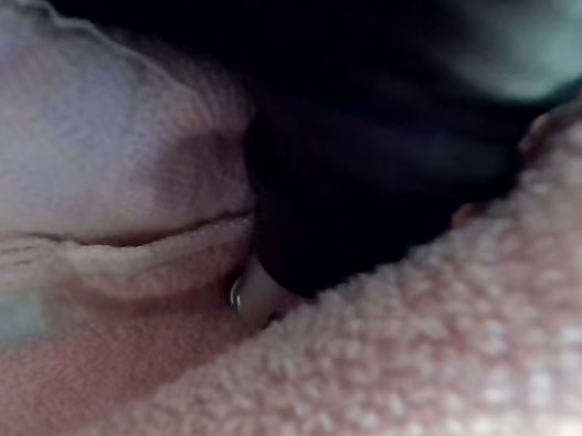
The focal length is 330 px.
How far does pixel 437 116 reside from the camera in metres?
0.069

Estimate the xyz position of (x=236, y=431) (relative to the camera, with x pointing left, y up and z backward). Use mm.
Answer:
(12, -46, -68)

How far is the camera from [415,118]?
0.230ft

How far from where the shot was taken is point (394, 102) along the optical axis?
7.0 centimetres

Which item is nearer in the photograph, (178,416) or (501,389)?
(501,389)

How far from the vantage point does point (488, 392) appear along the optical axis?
55mm

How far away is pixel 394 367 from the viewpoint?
62 mm

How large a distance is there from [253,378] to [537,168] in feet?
0.232

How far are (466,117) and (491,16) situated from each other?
0.017m

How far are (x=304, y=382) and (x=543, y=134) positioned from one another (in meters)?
0.068

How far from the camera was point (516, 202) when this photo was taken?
2.63 inches

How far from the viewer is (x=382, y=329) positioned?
67 millimetres

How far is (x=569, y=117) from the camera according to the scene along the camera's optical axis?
0.065 meters

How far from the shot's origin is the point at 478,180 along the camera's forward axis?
7.5 cm

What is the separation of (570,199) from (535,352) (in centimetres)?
2.6

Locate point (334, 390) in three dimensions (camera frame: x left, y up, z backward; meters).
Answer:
(-0.009, -0.034, -0.064)

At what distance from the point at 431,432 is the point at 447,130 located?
5.7 centimetres

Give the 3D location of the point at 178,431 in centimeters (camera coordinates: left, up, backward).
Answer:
(2.6, -5.0, -7.4)
